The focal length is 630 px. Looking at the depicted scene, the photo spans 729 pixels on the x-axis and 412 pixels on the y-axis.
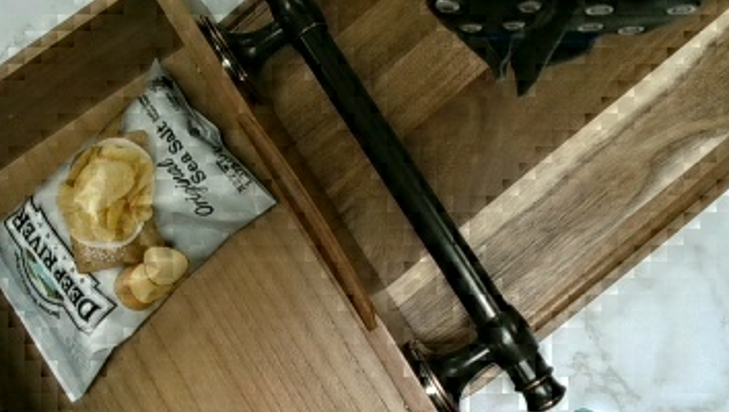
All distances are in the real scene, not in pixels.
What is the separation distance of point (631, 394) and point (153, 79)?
37.2cm

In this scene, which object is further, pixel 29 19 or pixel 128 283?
pixel 29 19

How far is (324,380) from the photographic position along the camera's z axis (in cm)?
41.3

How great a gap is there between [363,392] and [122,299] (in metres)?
0.16

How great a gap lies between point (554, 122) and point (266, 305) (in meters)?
0.23

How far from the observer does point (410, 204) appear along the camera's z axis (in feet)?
1.19

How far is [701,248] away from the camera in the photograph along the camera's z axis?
16.32 inches

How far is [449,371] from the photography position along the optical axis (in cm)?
34.6

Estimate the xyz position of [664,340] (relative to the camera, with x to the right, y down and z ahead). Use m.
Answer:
(0.197, 0.089, 0.416)

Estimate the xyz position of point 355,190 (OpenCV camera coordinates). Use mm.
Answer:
(-6, -11, 437)

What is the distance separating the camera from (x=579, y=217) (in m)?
0.42

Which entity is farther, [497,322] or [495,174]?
[495,174]

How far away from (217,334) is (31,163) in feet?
0.58

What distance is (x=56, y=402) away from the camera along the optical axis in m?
0.43

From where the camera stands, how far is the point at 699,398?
0.41 metres

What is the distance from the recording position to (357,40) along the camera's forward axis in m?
0.45

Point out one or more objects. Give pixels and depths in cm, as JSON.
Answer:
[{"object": "chip bag", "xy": [106, 227], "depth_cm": 39.9}, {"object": "serving tray", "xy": [602, 186], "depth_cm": 41.6}, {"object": "black bar handle", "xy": [396, 174], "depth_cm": 36.5}]
